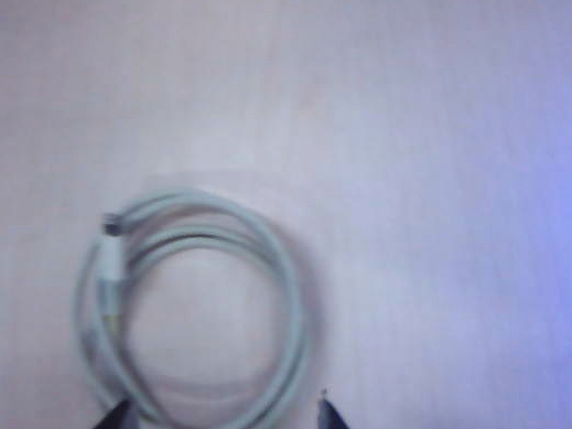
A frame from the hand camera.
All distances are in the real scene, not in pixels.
Quick check: how far is pixel column 215, row 38 from pixel column 197, row 97? Tell me briefly.
approx 2 cm

quick q: pixel column 197, row 97 farther from cam than pixel column 515, row 20?
Yes

which is deeper pixel column 441, row 47 or pixel column 215, row 38
Answer in a sentence.
Pixel column 215, row 38 is farther.

distance from pixel column 441, row 47 to pixel column 511, row 17? Tell me briefly.
roughly 2 cm

the depth at pixel column 208, row 55? Tell me briefly.
Roughly 17 cm.

